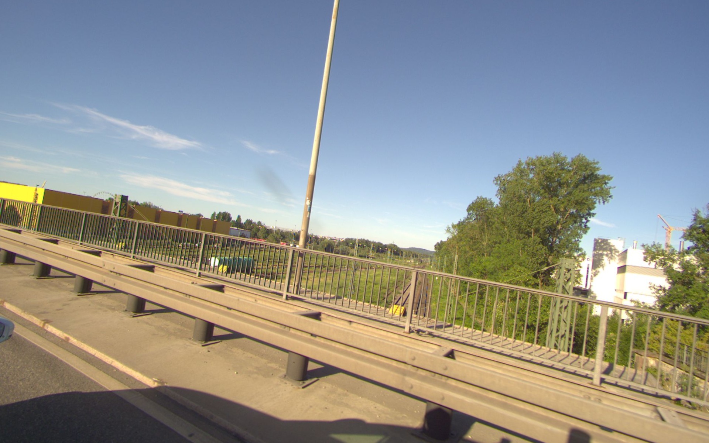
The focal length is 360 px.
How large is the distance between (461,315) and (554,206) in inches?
1236

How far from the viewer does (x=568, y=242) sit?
262ft

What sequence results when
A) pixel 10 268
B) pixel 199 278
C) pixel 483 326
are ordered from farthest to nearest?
pixel 483 326 > pixel 199 278 > pixel 10 268

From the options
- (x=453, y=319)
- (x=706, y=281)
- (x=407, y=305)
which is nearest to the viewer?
(x=706, y=281)

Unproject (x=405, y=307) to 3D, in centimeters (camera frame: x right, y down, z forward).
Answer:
(986, 1458, 7272)

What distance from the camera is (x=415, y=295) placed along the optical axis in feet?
18.6

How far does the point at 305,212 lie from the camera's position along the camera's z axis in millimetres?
7205

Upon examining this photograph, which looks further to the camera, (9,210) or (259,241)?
(9,210)

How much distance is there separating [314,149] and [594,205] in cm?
8643

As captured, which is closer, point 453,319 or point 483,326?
point 453,319

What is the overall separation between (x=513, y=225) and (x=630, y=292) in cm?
2703

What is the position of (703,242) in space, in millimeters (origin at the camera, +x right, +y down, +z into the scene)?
(25349, 772, 26607)

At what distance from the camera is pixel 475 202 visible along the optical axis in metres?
76.3

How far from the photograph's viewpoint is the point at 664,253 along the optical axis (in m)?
25.6

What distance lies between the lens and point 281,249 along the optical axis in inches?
279

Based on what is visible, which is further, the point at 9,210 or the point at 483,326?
the point at 483,326

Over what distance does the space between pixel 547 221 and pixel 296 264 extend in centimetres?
8058

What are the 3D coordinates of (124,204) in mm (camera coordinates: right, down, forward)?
(-9863, -1107, 15557)

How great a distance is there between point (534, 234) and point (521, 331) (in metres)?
42.9

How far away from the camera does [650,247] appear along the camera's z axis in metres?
27.9

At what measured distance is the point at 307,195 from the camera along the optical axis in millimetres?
7232

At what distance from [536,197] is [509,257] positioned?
37.0 metres

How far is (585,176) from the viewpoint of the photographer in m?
77.4
